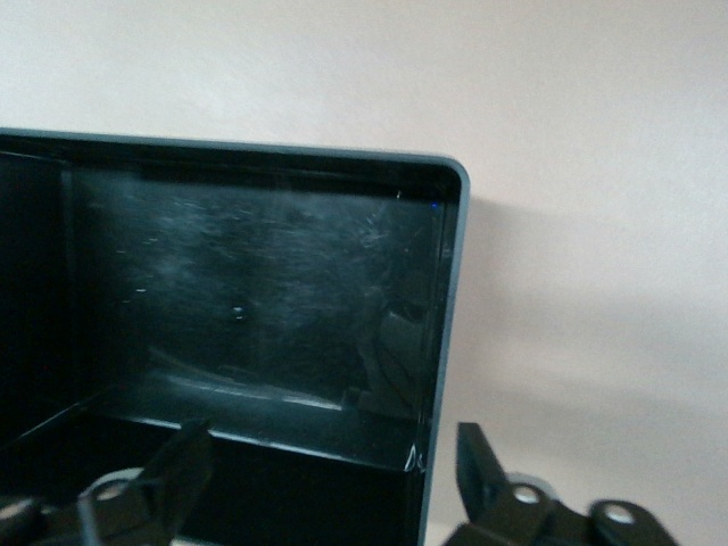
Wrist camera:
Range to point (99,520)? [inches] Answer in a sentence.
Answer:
It's roughly 4 inches from the lens.
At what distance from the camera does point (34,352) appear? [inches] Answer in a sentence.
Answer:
The depth is 13 inches.
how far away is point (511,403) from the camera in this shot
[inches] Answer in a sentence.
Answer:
Point (511,403) sits about 12 inches away.
